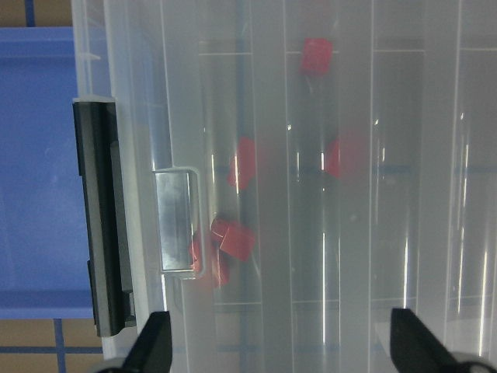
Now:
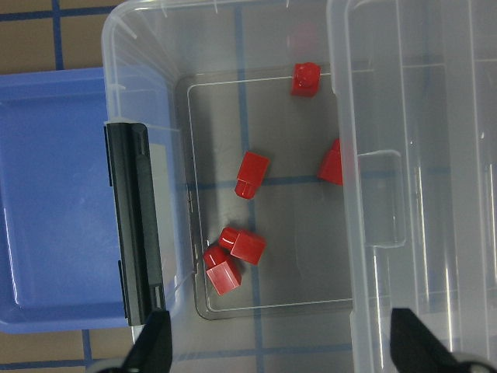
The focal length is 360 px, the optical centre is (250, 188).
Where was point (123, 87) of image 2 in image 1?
[97, 57]
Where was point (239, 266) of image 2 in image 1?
[228, 260]
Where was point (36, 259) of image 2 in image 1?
[4, 240]
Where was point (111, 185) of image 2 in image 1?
[80, 174]
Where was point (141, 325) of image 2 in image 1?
[112, 336]
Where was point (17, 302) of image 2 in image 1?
out of view
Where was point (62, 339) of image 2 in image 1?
[32, 326]
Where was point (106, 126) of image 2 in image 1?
[74, 104]
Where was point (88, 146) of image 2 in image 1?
[62, 118]
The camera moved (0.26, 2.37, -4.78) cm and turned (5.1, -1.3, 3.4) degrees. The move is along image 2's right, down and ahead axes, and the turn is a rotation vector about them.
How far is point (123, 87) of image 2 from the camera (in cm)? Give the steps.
In image 1: (97, 57)
Lens distortion: small
Corrected for the turn = (97, 57) rotated by (-5.1, 1.3, -3.4) degrees = (104, 102)
Parallax in x = 104 − 123 = -19 px
Pixels from centre = 104 − 250 = -146 px
Depth = (focal length × move right − pixels from centre × move ahead) ÷ parallax = (360 × 0.26 − (-146) × (-4.78)) ÷ (-19) = (93.6 − 697.88) ÷ (-19) = -604.28 ÷ (-19) = 31.8 cm
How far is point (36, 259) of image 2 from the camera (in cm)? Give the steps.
In image 1: (4, 240)
Lens distortion: small
Corrected for the turn = (4, 240) rotated by (-5.1, 1.3, -3.4) degrees = (16, 287)
Parallax in y = 287 − 259 = 28 px
Pixels from centre = 287 − 188 = 99 px
Depth = (focal length × move down − pixels from centre × move ahead) ÷ parallax = (360 × 2.37 − 99 × (-4.78)) ÷ 28 = (853.2 − (-473.22)) ÷ 28 = 1326.42 ÷ 28 = 47.4 cm
